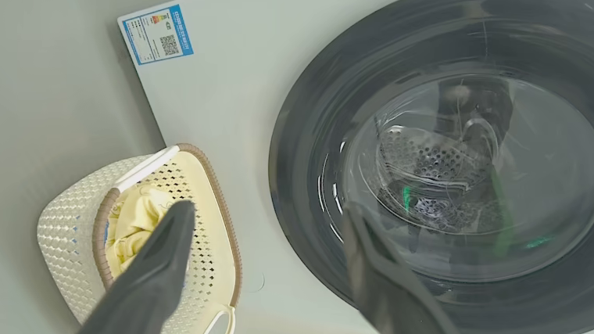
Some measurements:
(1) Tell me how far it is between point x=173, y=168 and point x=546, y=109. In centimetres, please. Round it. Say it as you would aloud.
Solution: Forty-six centimetres
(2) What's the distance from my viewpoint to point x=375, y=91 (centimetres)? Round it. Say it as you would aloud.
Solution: Forty-six centimetres
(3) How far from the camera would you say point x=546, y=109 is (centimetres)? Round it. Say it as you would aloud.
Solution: Forty-four centimetres
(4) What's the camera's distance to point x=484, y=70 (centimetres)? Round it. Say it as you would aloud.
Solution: Forty-two centimetres
